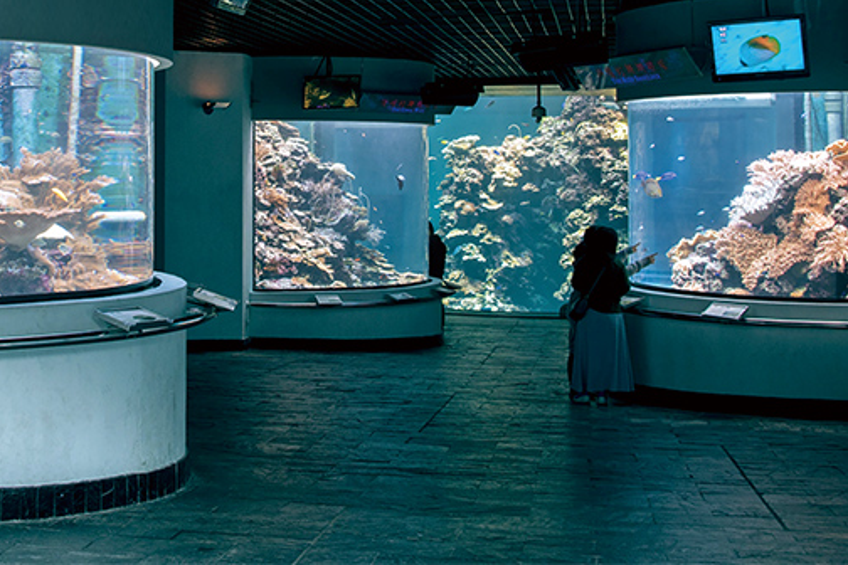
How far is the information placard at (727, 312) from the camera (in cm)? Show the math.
Opposite edges: (703, 310), (744, 315)
Actual size ~ 33.8 cm
Size in the image = sqrt((744 - 703)**2 + (315 - 310)**2) = 41 px
Focal length ~ 1110 px
Distance from the camera = focal length * actual size / size in the image = 1110 * 33.8 / 41 = 915.1 cm
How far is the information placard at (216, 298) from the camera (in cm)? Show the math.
Opposite edges: (188, 292), (235, 309)
Actual size ~ 29.7 cm
Size in the image = sqrt((235 - 188)**2 + (309 - 292)**2) = 50 px
Distance from the camera = focal length * actual size / size in the image = 1110 * 29.7 / 50 = 659.3 cm
